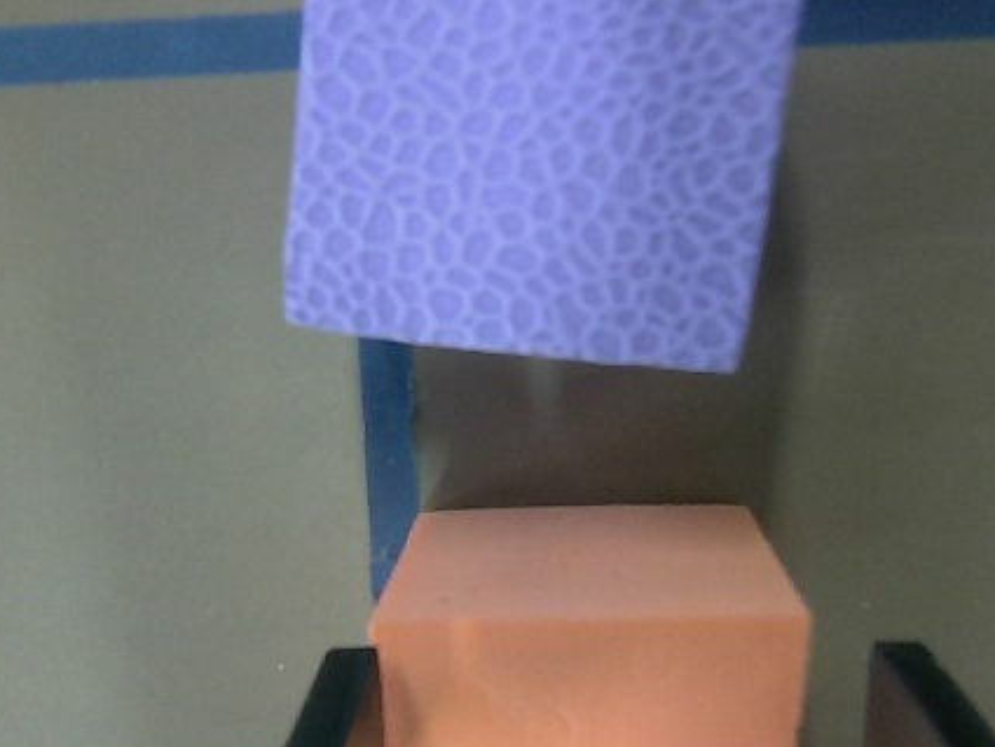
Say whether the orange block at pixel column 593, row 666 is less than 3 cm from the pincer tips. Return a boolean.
true

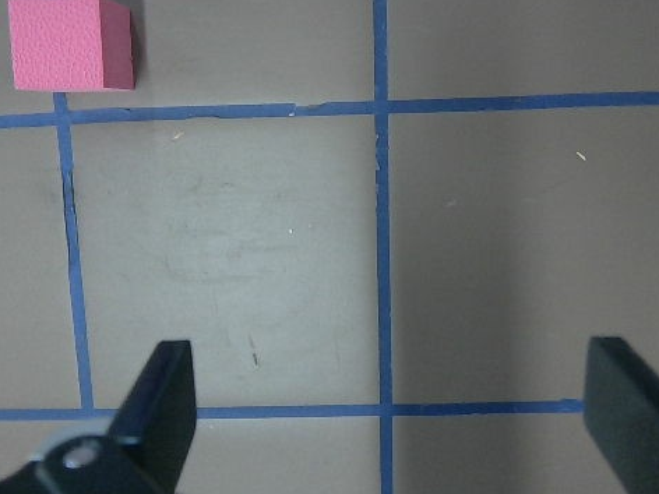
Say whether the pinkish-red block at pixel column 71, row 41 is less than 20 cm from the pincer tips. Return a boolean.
false

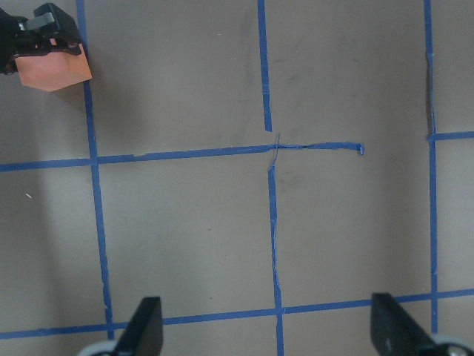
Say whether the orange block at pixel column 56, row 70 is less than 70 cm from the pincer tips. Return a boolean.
true

